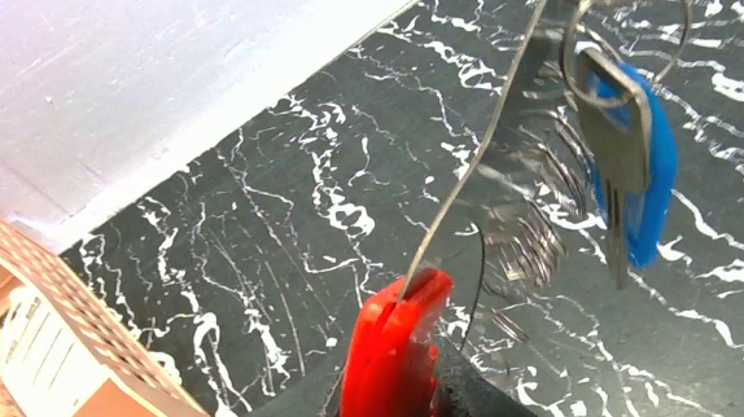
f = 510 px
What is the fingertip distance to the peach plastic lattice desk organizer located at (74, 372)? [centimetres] 25.7 centimetres
